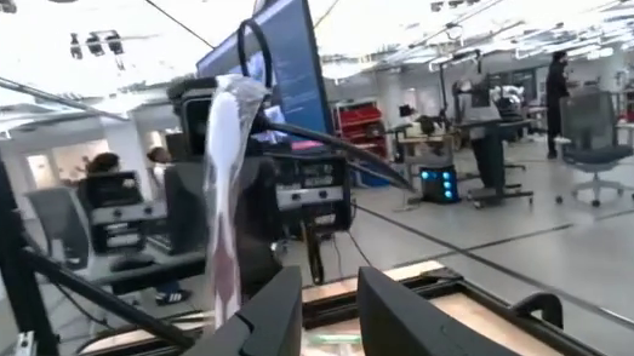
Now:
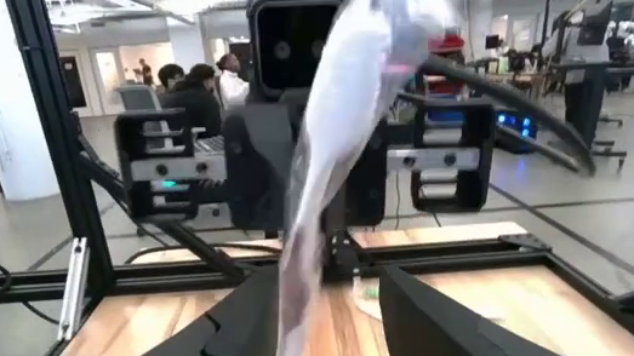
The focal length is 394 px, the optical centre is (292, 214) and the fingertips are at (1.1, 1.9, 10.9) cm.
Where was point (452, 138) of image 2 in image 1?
[326, 181]
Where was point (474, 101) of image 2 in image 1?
[333, 154]
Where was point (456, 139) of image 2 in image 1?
[329, 182]
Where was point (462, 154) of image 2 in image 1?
[331, 190]
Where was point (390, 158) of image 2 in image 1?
[280, 194]
